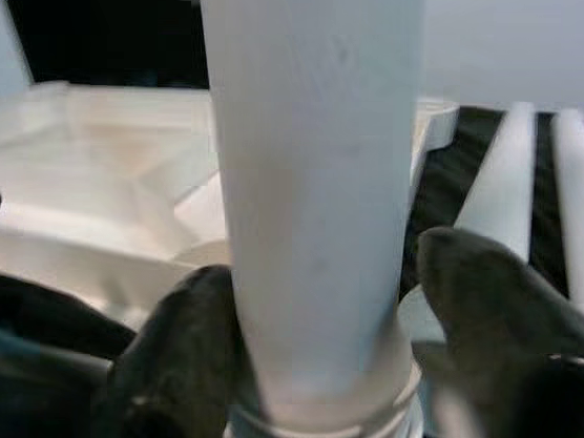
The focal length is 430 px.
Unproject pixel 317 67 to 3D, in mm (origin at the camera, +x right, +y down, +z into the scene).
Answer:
(4, -22, 61)

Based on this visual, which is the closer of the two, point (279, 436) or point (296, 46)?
point (296, 46)

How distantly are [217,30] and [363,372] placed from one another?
0.066m

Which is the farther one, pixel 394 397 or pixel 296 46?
pixel 394 397

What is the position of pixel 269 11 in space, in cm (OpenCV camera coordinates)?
(-0.3, -2.9, 5.9)

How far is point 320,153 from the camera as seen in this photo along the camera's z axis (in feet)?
0.213

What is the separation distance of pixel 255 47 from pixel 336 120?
1.6cm

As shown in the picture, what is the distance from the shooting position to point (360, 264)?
75mm

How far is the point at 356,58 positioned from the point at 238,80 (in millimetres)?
18

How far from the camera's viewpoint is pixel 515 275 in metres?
0.069

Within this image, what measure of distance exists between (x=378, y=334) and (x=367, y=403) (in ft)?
0.048

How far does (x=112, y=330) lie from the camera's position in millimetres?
158

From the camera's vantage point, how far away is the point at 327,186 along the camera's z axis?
6.7 cm

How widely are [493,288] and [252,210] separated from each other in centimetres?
4.1

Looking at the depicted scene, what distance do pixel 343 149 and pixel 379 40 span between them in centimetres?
1.7

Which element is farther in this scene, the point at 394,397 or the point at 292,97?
the point at 394,397

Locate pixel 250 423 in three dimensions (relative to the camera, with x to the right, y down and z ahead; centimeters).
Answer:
(-0.8, 4.0, 8.3)

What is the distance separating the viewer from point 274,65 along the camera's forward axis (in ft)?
0.201

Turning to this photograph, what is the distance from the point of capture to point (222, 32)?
0.207 feet

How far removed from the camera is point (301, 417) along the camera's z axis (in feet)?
0.271

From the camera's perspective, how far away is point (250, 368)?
0.270 feet
